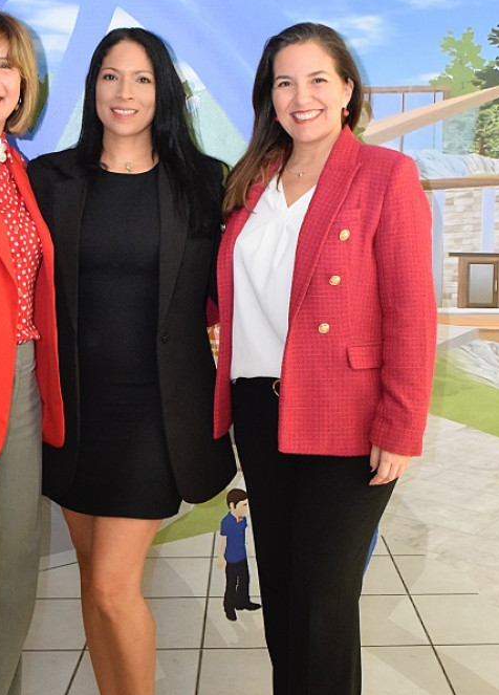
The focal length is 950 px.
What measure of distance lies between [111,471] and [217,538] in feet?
3.10

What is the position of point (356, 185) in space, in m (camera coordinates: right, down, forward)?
(0.21, -0.32, 1.88)

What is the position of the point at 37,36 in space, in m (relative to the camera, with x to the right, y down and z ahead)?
(-0.61, -0.90, 2.69)

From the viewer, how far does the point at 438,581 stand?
2.86 meters

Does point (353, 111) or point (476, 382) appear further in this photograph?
point (476, 382)

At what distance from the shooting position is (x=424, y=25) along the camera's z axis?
9.09 ft

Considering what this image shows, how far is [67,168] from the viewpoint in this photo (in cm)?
205

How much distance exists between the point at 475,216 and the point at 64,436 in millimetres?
1476

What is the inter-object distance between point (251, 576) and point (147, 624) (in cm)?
72

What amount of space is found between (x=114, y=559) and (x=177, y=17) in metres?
1.59

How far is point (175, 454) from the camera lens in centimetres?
205

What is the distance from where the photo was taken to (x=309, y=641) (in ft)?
6.42

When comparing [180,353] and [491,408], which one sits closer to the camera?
[180,353]

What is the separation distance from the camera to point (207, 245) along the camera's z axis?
2.05m

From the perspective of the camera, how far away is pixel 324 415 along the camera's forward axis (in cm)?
188

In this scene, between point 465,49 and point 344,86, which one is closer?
point 344,86

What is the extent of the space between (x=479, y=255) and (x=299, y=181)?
1.07 meters

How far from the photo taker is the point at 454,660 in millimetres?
2771

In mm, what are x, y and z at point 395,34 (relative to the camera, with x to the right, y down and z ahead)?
(426, -914, 2761)

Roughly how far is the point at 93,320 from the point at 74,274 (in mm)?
105

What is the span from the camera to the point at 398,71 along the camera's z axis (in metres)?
2.78
